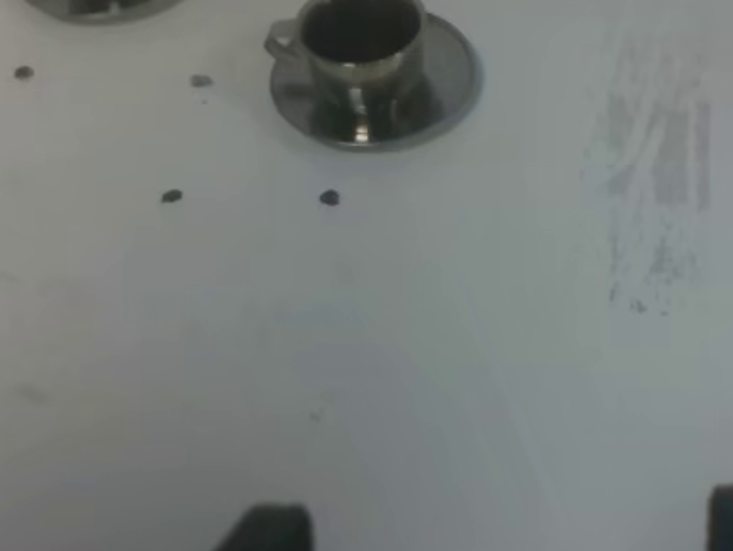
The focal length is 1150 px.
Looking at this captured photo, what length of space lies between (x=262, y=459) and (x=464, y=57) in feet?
0.73

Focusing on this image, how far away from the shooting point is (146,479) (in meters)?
0.42

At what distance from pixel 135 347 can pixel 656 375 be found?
0.651 feet

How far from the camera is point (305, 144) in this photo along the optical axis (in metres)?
0.52

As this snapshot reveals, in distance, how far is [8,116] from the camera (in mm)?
552

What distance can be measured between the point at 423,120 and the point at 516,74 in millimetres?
57

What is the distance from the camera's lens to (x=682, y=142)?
0.49m

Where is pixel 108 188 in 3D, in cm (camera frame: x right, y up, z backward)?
(-11.1, 3.8, -51.4)

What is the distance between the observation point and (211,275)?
0.47m

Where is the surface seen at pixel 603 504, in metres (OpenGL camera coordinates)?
(0.080, -0.078, -0.388)

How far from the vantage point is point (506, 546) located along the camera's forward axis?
1.256 ft

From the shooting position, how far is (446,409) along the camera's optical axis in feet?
1.38

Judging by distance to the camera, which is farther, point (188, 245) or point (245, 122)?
point (245, 122)

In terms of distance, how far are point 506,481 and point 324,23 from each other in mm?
230

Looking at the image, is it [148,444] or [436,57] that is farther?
[436,57]

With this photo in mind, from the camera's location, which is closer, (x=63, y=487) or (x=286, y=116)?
(x=63, y=487)

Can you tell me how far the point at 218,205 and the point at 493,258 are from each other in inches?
4.81

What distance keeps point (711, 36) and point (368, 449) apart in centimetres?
27.1

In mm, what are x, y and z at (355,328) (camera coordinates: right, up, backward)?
(-4, -21, -449)

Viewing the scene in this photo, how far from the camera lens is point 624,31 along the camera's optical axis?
54.7 centimetres

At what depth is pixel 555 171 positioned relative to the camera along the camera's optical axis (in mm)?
492

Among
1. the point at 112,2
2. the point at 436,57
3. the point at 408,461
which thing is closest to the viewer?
the point at 408,461

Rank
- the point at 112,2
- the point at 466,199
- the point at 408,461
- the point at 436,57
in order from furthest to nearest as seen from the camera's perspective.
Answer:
the point at 112,2 → the point at 436,57 → the point at 466,199 → the point at 408,461
